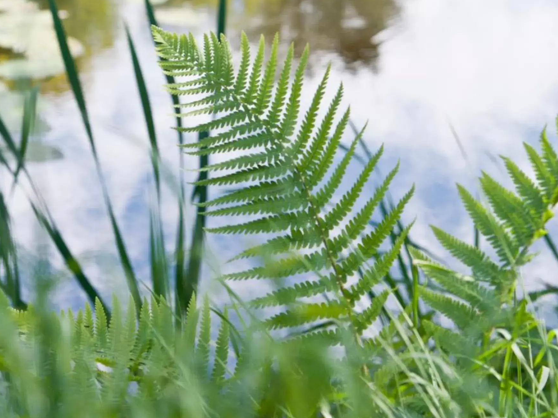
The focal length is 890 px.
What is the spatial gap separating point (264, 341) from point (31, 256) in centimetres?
21

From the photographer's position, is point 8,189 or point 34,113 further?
point 8,189

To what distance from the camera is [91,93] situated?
196 centimetres

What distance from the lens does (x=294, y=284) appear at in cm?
67

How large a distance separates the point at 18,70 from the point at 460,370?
1.61 m

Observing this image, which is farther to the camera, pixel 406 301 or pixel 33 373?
pixel 406 301

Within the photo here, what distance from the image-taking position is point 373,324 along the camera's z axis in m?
0.98

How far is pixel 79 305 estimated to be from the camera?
54.2 inches

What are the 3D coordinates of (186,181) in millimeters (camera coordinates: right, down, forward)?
(-160, -49, 1544)

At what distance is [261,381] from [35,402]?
158 mm

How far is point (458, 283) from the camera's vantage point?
2.38 ft

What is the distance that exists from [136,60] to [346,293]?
0.43m

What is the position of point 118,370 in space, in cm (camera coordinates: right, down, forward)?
(-10, 11, 59)

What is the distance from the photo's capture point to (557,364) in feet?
3.30

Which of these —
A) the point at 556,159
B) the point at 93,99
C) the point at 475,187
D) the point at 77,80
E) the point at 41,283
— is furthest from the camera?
the point at 93,99

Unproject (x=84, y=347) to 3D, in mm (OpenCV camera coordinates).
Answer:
(-131, 93, 604)

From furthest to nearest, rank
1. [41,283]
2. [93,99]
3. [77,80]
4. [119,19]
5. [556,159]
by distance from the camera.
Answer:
[119,19] > [93,99] > [77,80] > [556,159] > [41,283]

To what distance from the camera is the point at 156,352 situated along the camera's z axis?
620 mm

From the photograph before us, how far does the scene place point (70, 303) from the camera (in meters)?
1.41

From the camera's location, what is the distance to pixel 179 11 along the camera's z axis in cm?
234

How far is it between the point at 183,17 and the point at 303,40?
1.16 feet

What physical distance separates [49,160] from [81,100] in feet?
2.49

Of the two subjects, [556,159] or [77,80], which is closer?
[556,159]
